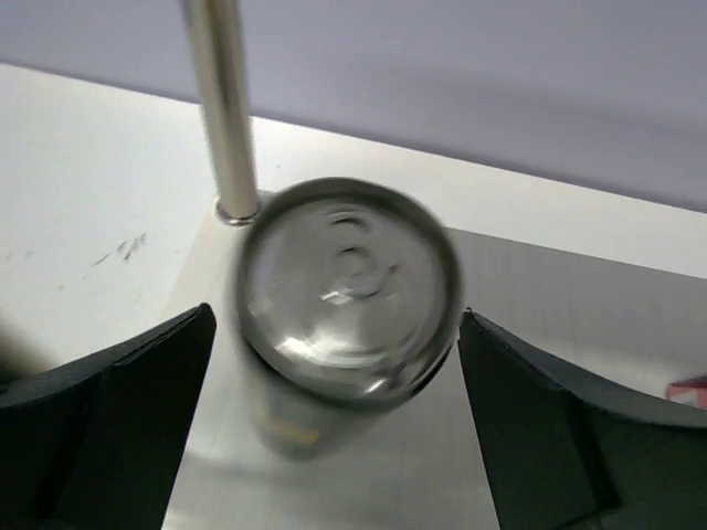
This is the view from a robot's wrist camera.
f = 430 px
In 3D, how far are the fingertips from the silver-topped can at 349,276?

2.1 inches

